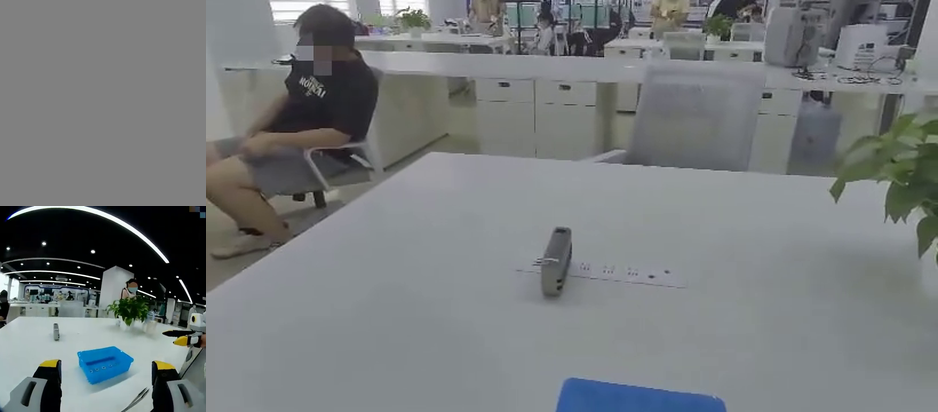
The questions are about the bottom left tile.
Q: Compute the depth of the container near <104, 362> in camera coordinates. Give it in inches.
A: 12.2 in.
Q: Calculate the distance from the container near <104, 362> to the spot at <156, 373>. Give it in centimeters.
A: 28.6 cm.
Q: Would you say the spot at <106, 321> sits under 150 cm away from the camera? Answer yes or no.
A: Yes.
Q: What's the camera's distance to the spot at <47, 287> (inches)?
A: 178.0 in.
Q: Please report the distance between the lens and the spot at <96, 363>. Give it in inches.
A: 11.7 in.
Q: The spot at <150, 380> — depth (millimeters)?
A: 201 mm.
